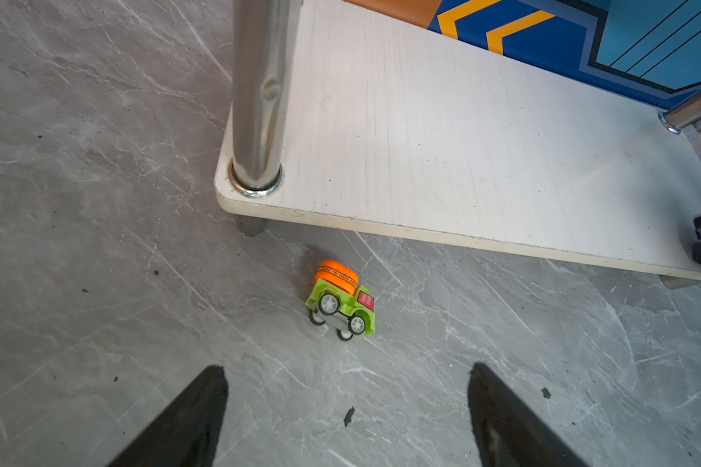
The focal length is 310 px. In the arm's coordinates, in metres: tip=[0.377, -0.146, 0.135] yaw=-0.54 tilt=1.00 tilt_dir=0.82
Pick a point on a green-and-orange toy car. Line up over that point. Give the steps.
Green-and-orange toy car: pixel (341, 300)
Going straight down, the gripper lands at: (284, 385)
Error right in the picture: about 0.028 m
Error up in the picture: about 0.046 m
Picture right, in the arm's axes = (cos(yaw), sin(yaw)) = (cos(-0.54), sin(-0.54)) = (0.858, -0.514)
Picture up, in the arm's axes = (-sin(yaw), cos(yaw)) = (0.514, 0.858)
Move = error right * picture right + error up * picture up = 0.028 * (0.858, -0.514) + 0.046 * (0.514, 0.858) = (0.048, 0.025) m
New position = tip + move = (0.377, -0.146) + (0.048, 0.025) = (0.425, -0.121) m
Distance to move = sqrt(0.048^2 + 0.025^2) = 0.054 m
Lined up before the move (within 0.02 m)? 0.054 >= 0.02, so no
